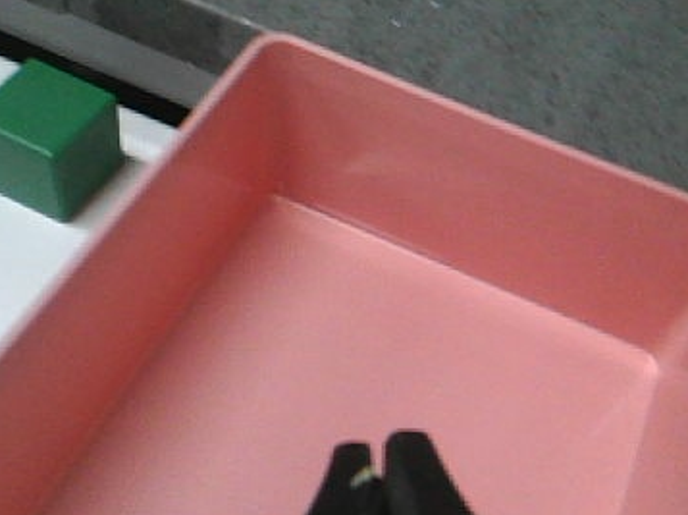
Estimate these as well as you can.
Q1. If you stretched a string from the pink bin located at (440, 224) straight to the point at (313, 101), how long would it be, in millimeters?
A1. Close to 82 mm.

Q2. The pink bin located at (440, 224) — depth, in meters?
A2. Approximately 0.437 m.

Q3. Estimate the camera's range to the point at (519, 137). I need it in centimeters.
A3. The point at (519, 137) sits about 38.4 cm away.

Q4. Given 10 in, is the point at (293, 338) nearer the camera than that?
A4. No

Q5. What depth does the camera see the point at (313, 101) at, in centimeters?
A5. It's roughly 41.4 cm from the lens.

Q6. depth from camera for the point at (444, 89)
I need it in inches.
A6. The point at (444, 89) sits about 16.0 in away.

